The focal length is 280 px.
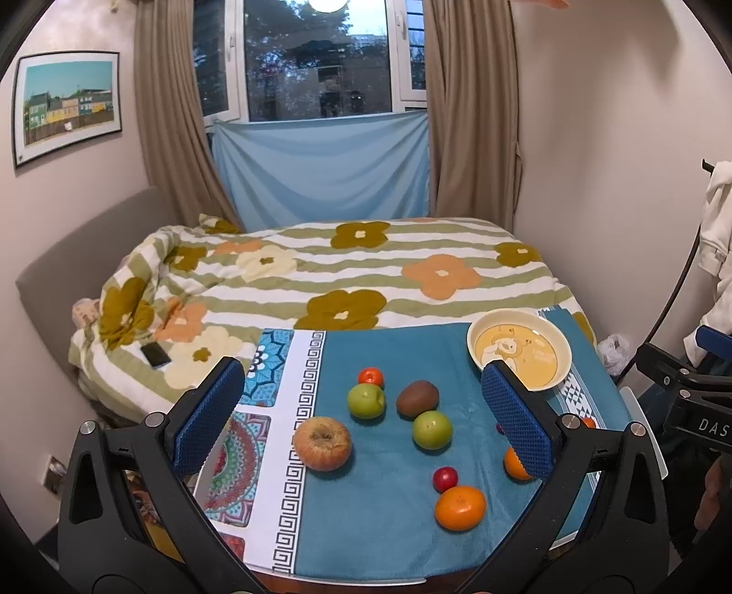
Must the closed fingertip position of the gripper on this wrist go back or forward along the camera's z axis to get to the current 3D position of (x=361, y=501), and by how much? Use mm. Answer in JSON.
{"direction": "forward", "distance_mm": 130}

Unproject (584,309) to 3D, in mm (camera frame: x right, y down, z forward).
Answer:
(935, 123, 918)

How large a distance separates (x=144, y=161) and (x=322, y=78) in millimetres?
1185

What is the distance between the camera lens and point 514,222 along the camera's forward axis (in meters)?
1.485

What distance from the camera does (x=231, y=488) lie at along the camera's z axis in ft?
0.860

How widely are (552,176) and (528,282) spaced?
1.966 feet

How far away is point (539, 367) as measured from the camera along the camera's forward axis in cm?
40.0

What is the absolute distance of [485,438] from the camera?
31.8 cm

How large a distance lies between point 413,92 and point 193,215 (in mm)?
1547

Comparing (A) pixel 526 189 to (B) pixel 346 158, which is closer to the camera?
(A) pixel 526 189

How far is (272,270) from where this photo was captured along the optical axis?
108.3 cm

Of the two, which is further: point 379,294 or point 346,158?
point 346,158

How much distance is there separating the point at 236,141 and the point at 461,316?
153.0cm

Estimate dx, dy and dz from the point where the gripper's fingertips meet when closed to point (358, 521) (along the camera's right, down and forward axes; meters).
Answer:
(-0.006, 0.246, 0.106)

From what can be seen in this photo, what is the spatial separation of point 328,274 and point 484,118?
3.968ft

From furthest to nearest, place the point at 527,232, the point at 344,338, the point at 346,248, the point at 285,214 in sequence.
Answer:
1. the point at 285,214
2. the point at 527,232
3. the point at 346,248
4. the point at 344,338

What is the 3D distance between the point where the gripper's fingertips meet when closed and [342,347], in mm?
375

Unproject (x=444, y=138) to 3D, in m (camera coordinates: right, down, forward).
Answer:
(0.433, -0.768, 1.341)

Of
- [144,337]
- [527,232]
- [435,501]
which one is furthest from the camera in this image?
[527,232]

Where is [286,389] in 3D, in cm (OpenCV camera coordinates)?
(-12.3, 17.4, 41.3)

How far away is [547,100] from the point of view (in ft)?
3.011

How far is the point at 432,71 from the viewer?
1124 millimetres

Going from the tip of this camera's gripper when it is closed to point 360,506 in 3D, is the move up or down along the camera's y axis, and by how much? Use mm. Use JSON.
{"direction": "down", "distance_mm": 235}

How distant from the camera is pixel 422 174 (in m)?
1.589

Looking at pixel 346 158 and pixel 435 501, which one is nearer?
pixel 435 501

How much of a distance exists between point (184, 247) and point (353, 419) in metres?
1.266

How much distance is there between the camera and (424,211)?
1718 mm
